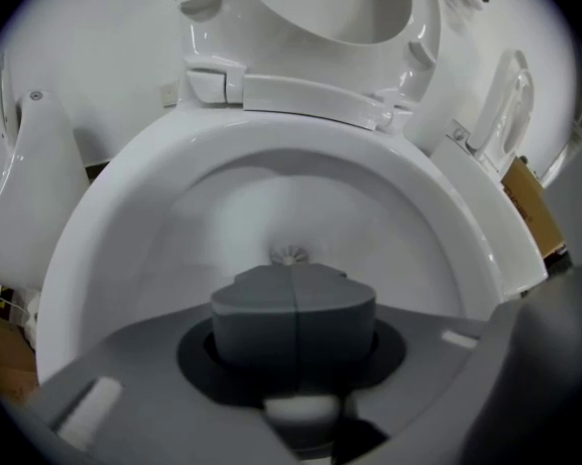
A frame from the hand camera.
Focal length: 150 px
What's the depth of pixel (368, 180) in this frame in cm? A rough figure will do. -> 19
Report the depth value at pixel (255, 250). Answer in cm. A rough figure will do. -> 26
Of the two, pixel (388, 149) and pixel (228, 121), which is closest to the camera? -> pixel (228, 121)
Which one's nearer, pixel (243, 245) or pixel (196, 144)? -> pixel (196, 144)
